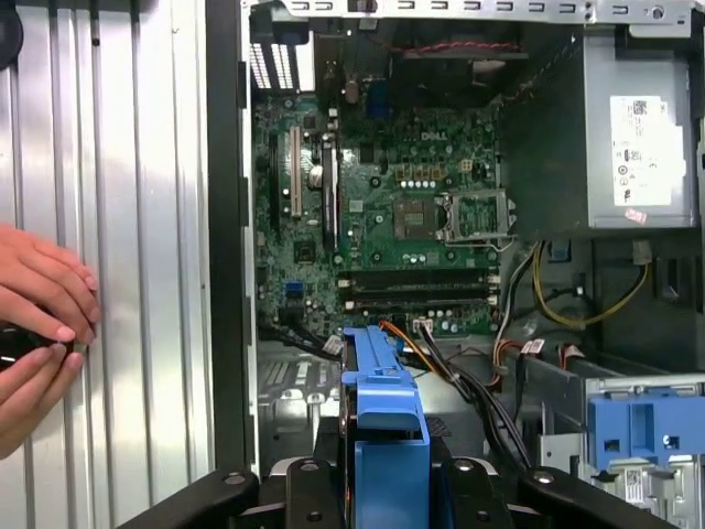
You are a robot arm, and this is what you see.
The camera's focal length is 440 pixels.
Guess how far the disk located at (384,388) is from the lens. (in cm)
13.6 centimetres
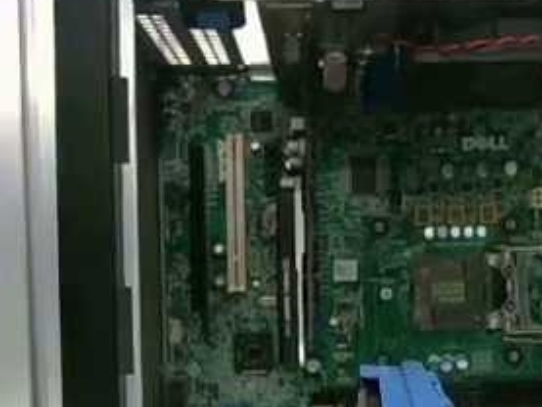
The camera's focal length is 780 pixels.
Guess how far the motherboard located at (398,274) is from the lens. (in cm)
43.1 centimetres
